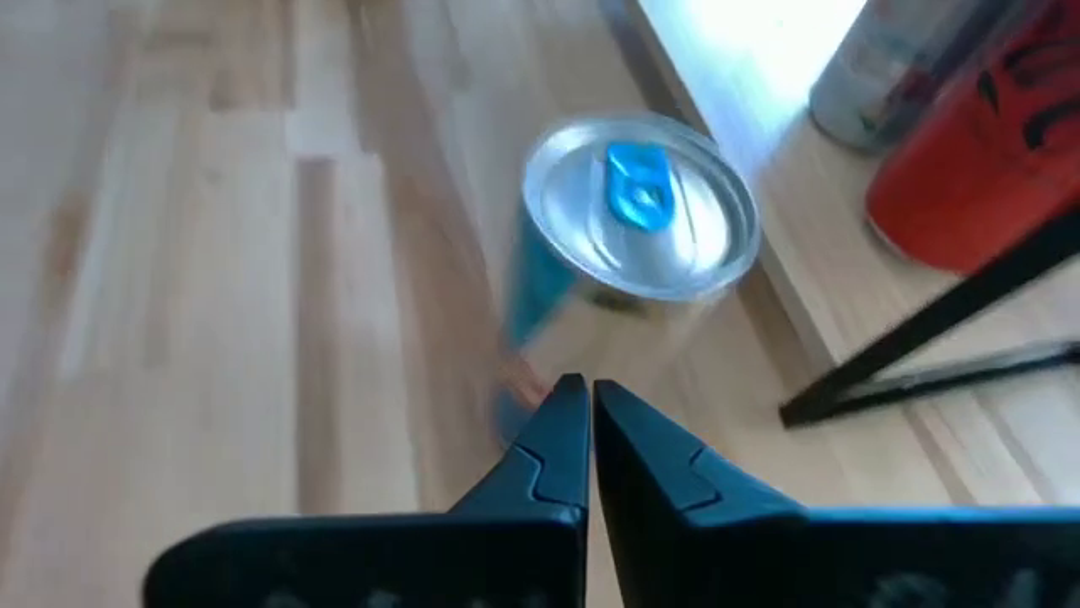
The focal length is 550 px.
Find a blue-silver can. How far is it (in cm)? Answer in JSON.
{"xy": [638, 237], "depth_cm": 11.2}
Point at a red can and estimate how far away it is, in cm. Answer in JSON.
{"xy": [976, 179], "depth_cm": 20.0}
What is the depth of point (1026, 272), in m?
0.14
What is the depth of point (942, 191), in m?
0.21
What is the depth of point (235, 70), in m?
0.32
